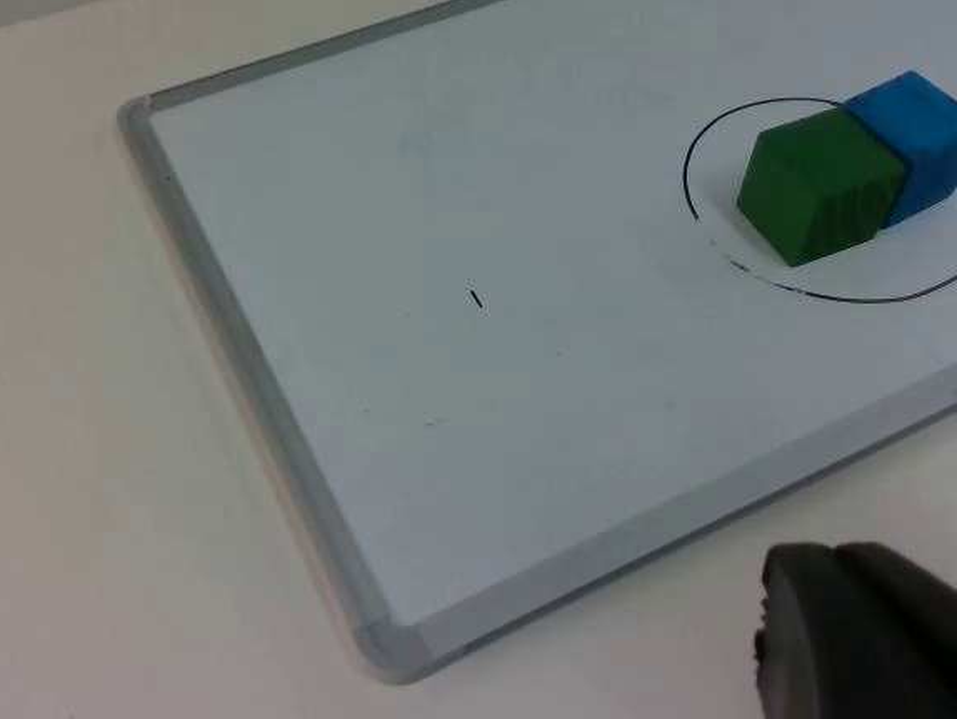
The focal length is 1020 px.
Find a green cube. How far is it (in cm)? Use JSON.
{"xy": [821, 186], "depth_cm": 47.2}
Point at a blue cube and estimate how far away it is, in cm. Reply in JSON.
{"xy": [907, 110], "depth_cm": 49.9}
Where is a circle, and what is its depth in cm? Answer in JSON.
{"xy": [896, 267], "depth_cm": 50.4}
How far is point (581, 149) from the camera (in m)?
0.572
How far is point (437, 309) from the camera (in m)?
0.501
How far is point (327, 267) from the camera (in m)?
0.523
